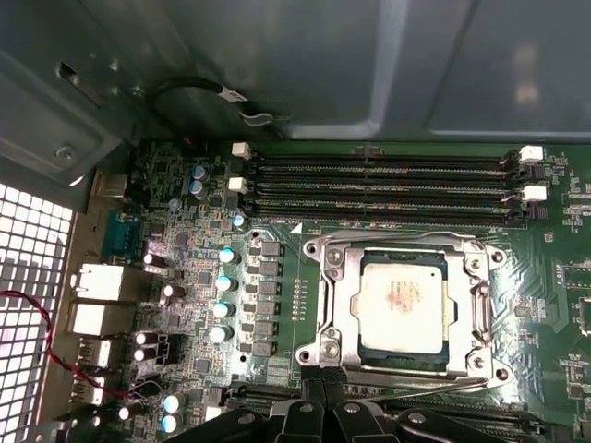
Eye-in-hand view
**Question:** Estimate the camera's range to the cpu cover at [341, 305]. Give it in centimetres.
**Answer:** Around 18 centimetres.

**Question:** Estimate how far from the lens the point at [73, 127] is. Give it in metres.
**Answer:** Around 0.15 metres.

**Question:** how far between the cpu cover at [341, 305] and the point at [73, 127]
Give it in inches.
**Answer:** Around 6 inches.

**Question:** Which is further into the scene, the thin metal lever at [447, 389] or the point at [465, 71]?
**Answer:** The thin metal lever at [447, 389].

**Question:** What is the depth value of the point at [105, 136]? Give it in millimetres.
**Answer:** Around 164 millimetres.

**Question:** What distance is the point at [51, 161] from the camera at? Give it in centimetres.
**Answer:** Around 15 centimetres.

